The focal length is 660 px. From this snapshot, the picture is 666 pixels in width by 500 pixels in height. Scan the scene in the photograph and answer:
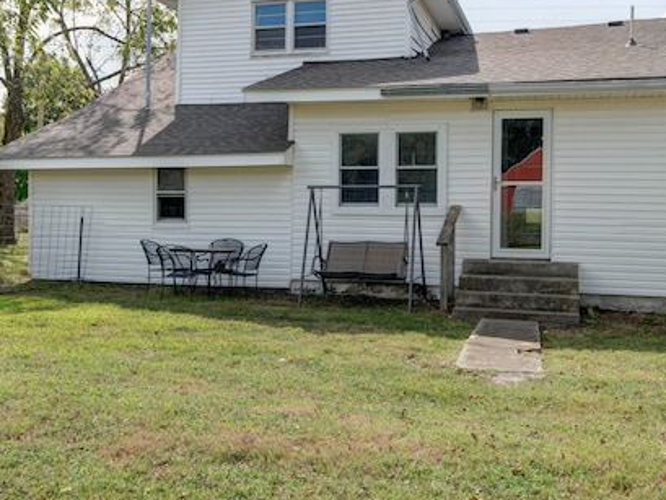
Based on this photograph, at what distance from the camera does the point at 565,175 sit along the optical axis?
9.58 metres

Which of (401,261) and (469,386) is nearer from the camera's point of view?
(469,386)

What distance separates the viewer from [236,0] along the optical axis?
1240 cm

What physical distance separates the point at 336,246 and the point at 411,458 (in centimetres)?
663

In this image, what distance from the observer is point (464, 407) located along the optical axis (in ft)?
15.9

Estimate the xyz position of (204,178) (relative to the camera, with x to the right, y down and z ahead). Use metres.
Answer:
(-2.25, -1.25, 11.40)

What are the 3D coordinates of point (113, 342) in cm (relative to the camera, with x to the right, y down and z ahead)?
(-227, 95, 679)

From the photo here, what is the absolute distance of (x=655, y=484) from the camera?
3.51 meters

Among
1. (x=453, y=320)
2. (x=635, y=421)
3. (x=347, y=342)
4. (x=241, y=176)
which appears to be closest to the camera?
(x=635, y=421)

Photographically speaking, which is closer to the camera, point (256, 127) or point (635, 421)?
point (635, 421)

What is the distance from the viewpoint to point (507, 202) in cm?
991

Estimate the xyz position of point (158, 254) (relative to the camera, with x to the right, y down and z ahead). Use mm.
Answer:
(-2797, 74, 10518)

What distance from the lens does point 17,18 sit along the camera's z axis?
17.9 metres

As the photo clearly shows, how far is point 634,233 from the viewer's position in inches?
371

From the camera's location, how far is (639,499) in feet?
11.0

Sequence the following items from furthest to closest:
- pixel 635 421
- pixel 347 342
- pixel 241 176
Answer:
1. pixel 241 176
2. pixel 347 342
3. pixel 635 421

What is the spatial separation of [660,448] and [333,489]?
205 centimetres

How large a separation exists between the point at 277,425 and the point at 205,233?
751 centimetres

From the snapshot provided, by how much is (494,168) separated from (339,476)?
7148mm

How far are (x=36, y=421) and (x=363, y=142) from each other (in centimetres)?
718

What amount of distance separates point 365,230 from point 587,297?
3372 millimetres
